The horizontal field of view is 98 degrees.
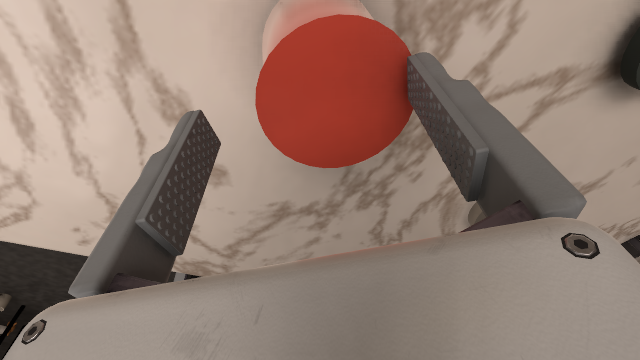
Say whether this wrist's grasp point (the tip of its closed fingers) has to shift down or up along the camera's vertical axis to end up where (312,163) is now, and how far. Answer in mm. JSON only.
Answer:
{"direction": "down", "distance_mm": 29}

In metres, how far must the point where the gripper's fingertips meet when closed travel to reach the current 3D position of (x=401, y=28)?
0.115

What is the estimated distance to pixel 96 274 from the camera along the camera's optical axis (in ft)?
0.249

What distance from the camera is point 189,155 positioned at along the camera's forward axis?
0.121 meters

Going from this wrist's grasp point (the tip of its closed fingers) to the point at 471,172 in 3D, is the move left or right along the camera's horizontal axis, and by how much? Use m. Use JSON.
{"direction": "right", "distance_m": 0.052}

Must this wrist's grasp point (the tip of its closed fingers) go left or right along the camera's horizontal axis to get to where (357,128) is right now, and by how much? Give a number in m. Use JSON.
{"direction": "right", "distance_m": 0.027}

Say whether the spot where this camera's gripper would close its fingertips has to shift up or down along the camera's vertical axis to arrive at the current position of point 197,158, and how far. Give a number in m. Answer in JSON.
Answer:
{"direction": "down", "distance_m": 0.029}

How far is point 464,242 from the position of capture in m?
0.046

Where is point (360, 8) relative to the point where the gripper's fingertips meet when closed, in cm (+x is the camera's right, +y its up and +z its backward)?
(2.9, 5.3, -0.9)

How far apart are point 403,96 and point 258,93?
0.232 feet

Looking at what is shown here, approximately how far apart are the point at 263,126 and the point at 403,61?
0.240ft

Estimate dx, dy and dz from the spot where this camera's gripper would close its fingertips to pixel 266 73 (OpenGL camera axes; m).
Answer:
(-0.016, 0.009, 0.016)

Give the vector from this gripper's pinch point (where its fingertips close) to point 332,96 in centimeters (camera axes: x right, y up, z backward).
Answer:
(1.4, 0.2, 0.5)

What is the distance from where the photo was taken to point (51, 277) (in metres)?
1.823

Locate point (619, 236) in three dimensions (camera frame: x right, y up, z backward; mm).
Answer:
(472, -89, -444)

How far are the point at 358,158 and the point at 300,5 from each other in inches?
3.42

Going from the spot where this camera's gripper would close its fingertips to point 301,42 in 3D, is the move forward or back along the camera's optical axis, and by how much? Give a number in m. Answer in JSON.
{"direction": "back", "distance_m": 0.023}

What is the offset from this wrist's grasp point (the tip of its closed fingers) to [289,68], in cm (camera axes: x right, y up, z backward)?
(-0.6, 1.1, 1.6)

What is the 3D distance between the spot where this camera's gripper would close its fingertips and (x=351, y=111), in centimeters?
2.4

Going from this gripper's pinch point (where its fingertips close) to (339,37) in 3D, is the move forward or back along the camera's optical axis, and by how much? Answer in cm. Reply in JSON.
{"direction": "back", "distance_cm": 2.3}
